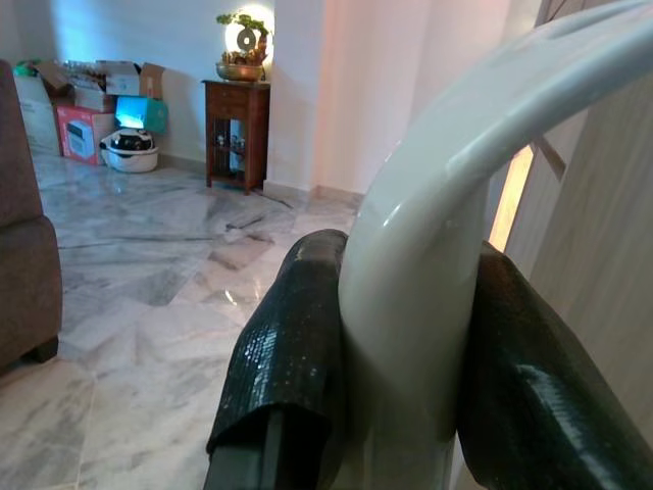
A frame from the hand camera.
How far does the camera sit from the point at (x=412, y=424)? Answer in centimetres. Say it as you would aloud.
seven centimetres
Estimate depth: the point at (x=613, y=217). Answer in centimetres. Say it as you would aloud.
fifty centimetres
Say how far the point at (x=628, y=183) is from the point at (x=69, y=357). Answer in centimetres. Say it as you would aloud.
one hundred thirty-one centimetres
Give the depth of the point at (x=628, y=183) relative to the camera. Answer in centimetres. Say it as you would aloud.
forty-nine centimetres
